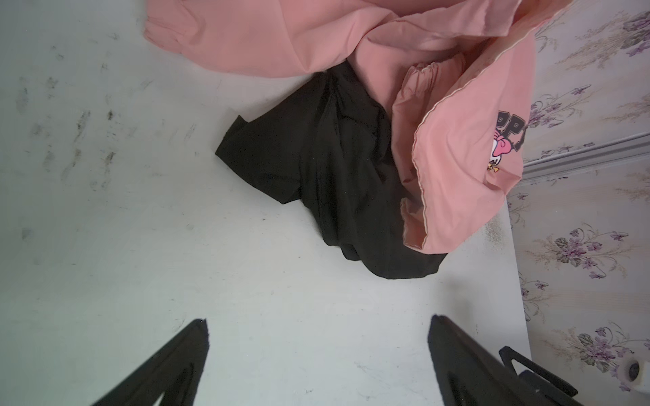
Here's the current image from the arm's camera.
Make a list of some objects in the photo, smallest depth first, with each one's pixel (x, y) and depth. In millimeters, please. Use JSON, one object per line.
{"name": "pink cloth garment", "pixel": [267, 38], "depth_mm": 189}
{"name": "black cloth garment", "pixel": [326, 146], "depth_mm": 220}
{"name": "pink cloth garment", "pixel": [458, 139], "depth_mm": 261}

